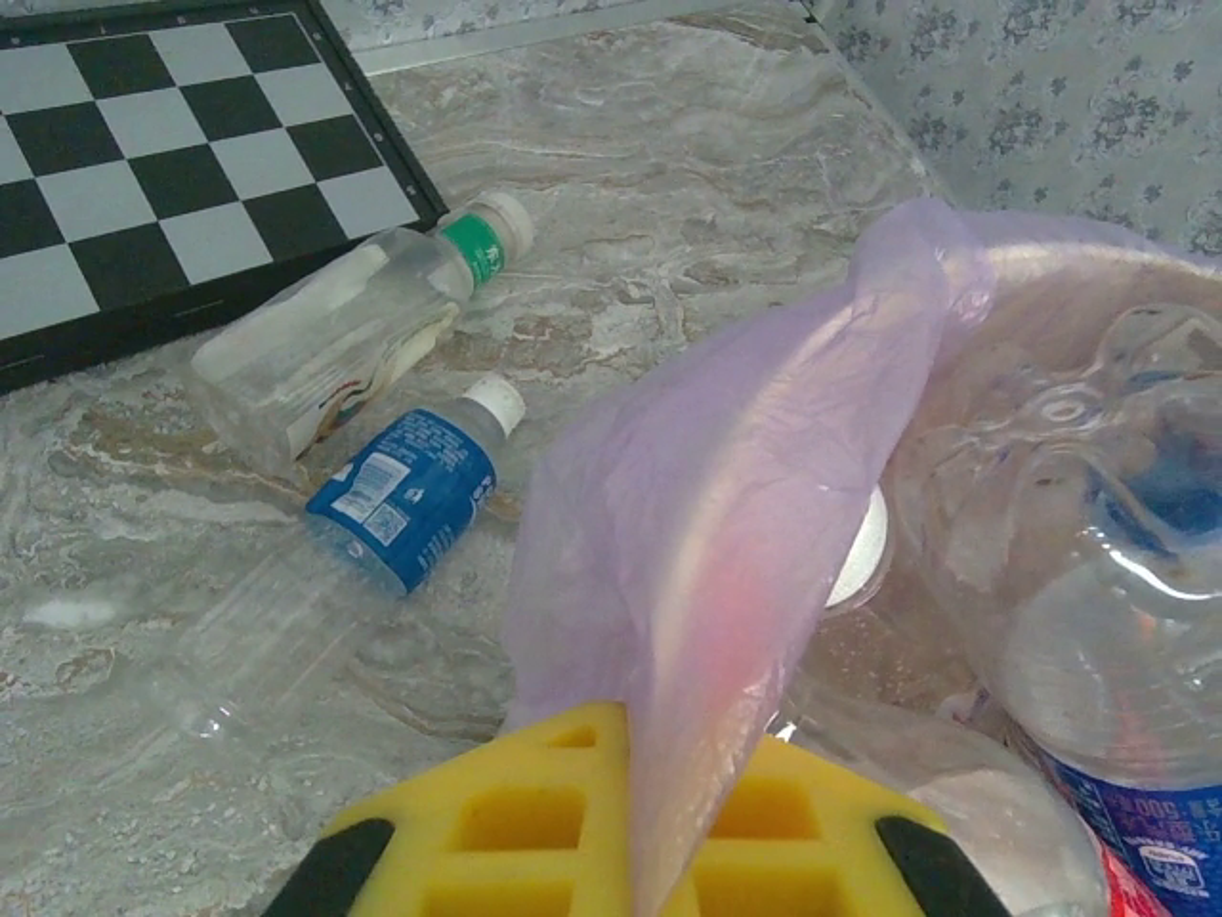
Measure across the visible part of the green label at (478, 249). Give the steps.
True size ~ 3.5 cm
Edges: (458, 218), (495, 274)
Apparent size = sqrt((495 - 458)**2 + (274 - 218)**2) = 67 px
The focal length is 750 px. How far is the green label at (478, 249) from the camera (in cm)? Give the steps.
Distance from the camera = focal length * true size / apparent size = 750 * 3.5 / 67 = 39.2 cm
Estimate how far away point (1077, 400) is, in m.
0.16
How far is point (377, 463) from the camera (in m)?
0.33
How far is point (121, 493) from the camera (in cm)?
35.0
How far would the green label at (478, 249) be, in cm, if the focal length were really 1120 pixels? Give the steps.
Distance from the camera = focal length * true size / apparent size = 1120 * 3.5 / 67 = 58.5 cm
